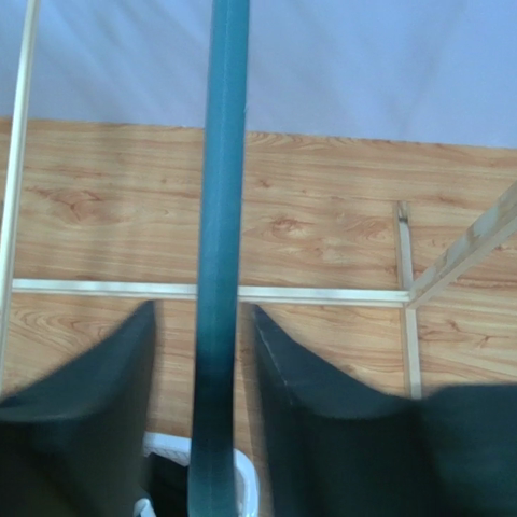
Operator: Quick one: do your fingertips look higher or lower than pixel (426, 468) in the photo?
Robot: higher
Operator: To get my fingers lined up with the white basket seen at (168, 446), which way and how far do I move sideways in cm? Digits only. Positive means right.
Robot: -3.8
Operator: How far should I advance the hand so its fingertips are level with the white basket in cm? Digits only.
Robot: 7.3
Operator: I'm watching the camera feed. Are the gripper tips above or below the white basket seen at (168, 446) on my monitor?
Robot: above
